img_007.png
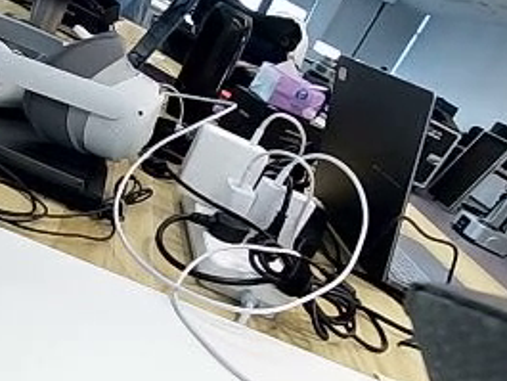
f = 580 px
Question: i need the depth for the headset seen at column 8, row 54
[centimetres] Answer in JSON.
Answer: {"answer_cm": 52.6}

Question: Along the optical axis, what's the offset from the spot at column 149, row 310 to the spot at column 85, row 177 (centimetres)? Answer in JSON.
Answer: {"answer_cm": 11.1}

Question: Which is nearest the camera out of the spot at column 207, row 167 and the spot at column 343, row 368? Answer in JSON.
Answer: {"answer": "spot at column 343, row 368"}

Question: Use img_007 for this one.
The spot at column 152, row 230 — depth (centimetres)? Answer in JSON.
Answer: {"answer_cm": 58.4}

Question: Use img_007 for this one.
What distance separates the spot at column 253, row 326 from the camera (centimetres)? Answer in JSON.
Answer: {"answer_cm": 51.1}

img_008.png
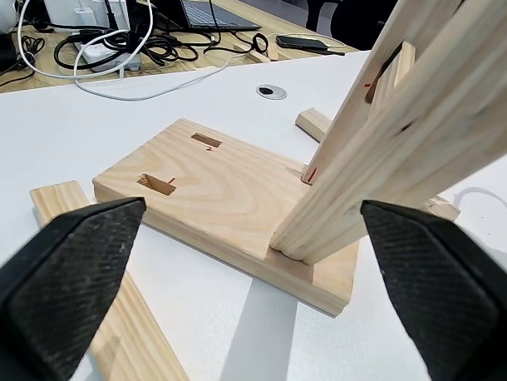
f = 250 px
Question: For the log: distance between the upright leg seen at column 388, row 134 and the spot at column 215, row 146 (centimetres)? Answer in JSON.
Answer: {"answer_cm": 21.2}

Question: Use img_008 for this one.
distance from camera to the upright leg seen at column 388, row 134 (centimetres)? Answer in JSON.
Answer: {"answer_cm": 9.5}

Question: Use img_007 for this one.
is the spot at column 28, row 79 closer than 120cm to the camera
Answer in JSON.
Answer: {"answer": true}

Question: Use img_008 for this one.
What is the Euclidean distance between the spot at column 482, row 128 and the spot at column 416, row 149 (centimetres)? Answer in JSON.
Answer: {"answer_cm": 2.0}

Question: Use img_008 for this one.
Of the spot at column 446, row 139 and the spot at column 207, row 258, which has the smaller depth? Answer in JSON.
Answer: {"answer": "spot at column 446, row 139"}

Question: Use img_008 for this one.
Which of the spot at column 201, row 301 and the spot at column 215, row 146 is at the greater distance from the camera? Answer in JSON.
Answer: {"answer": "spot at column 215, row 146"}

